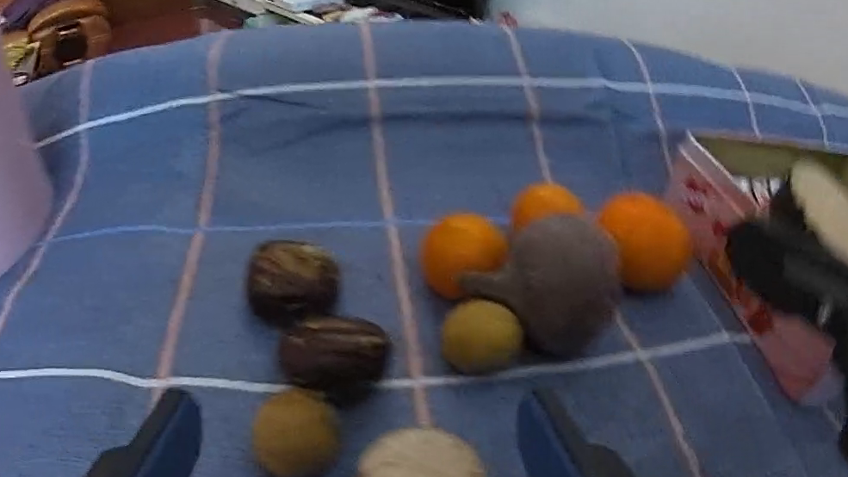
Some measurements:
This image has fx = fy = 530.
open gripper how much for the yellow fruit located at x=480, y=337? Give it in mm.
I'd estimate 28 millimeters.
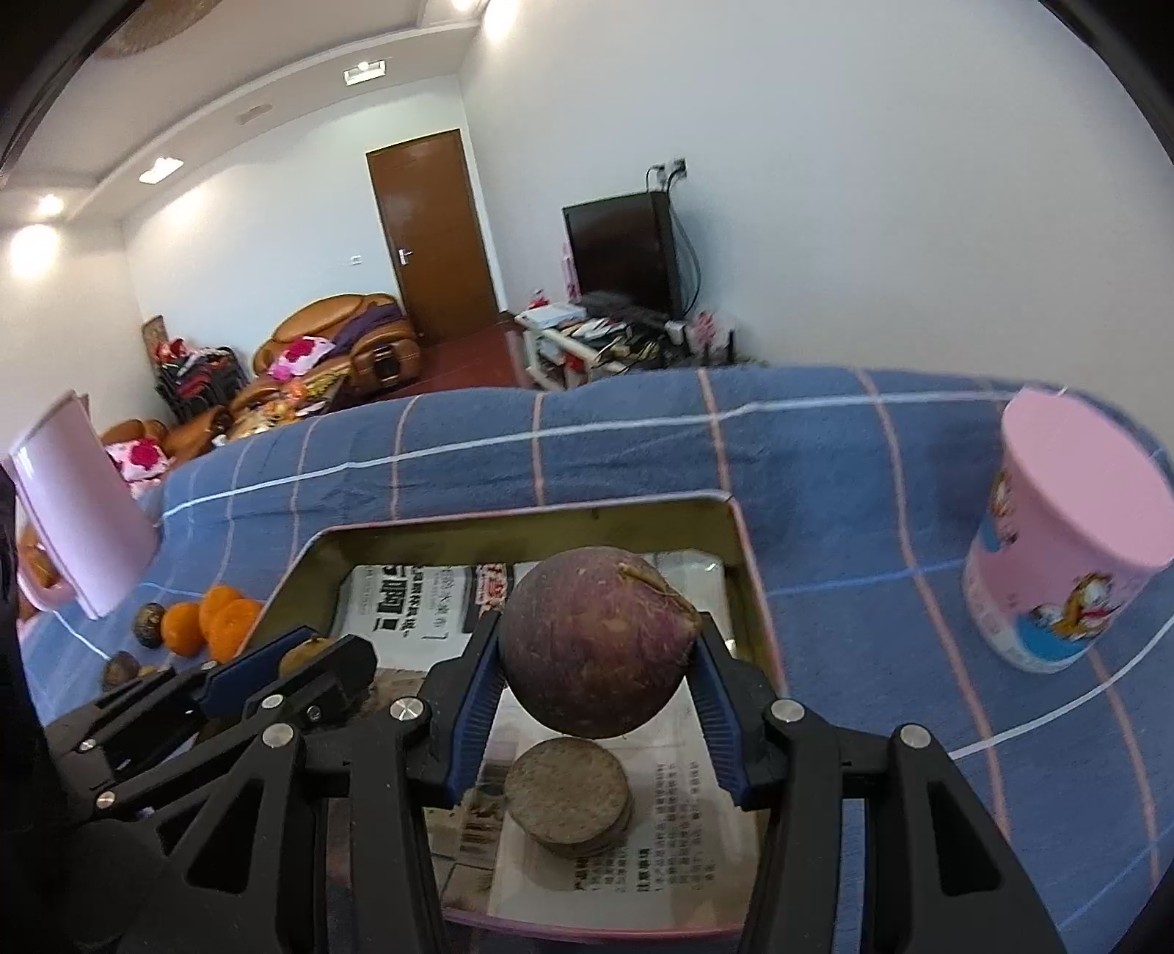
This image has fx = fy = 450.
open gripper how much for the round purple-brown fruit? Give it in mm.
I'd estimate 44 millimeters.
